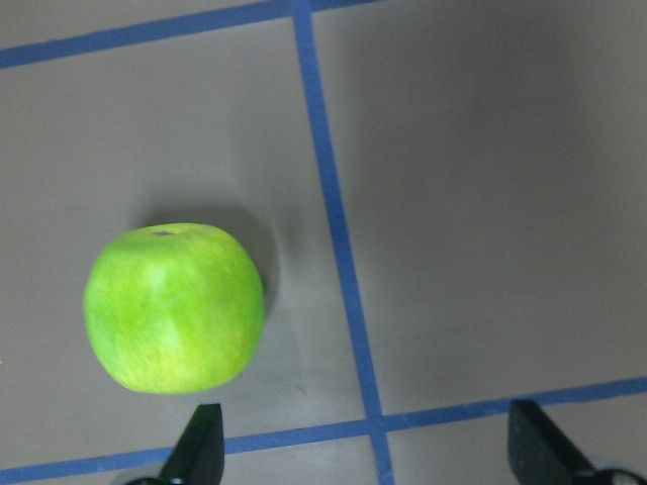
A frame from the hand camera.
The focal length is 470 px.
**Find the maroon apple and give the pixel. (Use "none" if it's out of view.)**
none

